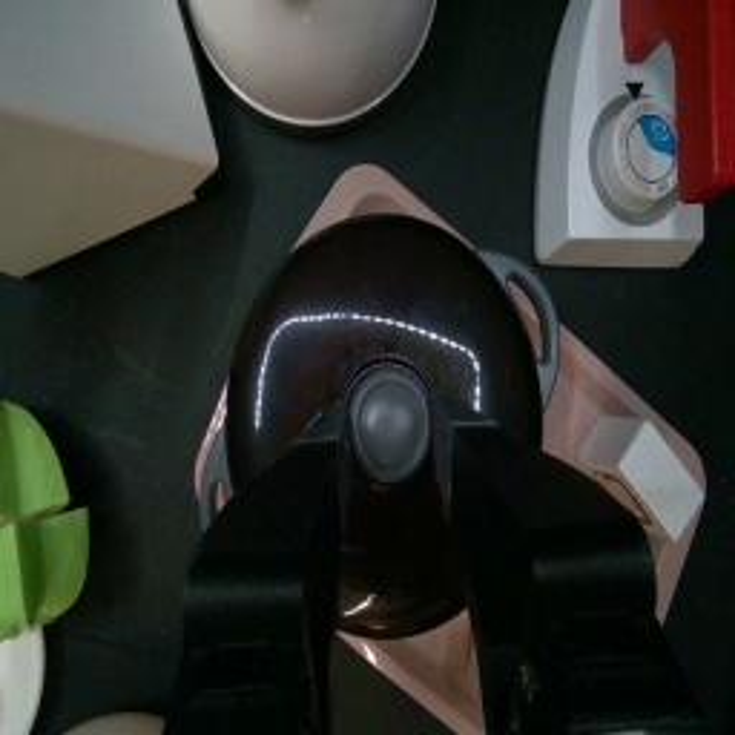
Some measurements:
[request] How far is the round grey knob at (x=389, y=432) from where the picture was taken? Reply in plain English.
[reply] The depth is 0.136 m.
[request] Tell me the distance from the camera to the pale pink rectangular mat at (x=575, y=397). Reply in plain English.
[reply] That's 0.230 m.
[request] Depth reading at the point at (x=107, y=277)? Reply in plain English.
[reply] It's about 0.220 m away.
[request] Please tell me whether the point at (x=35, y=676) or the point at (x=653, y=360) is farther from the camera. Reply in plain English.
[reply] It's the point at (x=653, y=360).
